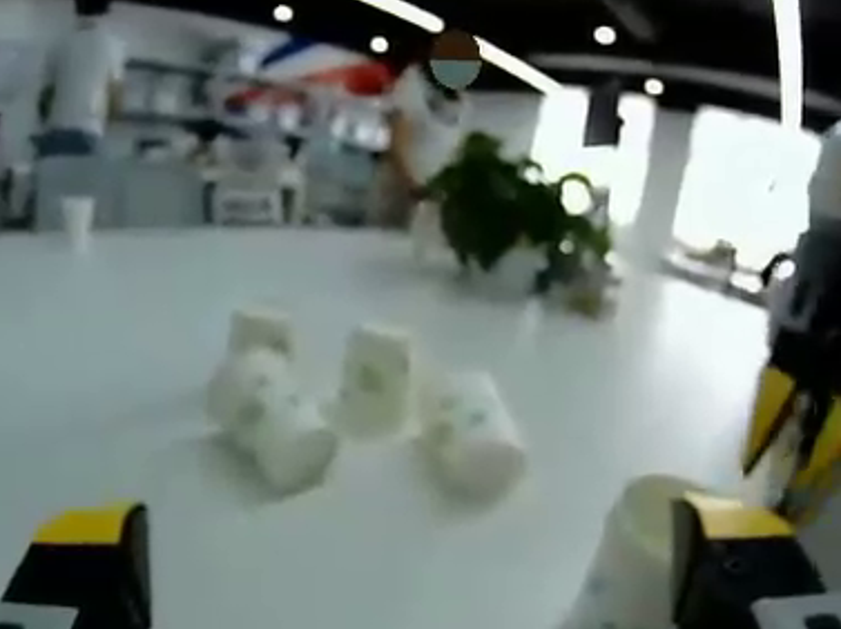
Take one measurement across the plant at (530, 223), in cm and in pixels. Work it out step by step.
True span: about 37.7 cm
Endpoints: (431, 181), (604, 255)
Span in the image = sqrt((604 - 431)^2 + (255 - 181)^2) = 188 px
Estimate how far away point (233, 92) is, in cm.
453.9
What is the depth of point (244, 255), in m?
0.910
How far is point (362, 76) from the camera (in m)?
5.354
